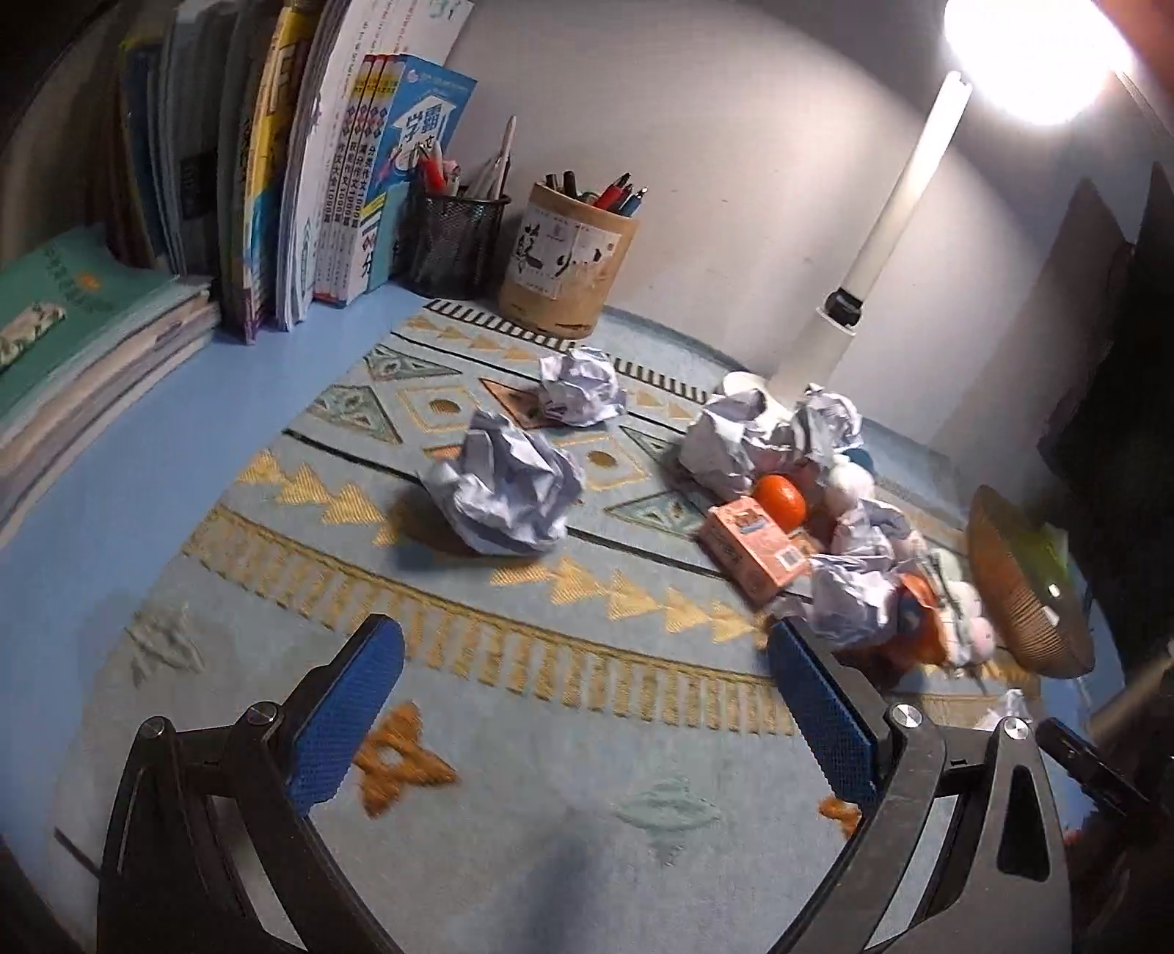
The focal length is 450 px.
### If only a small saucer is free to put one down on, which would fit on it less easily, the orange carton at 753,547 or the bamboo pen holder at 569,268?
The bamboo pen holder

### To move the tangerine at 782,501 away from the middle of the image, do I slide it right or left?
Right

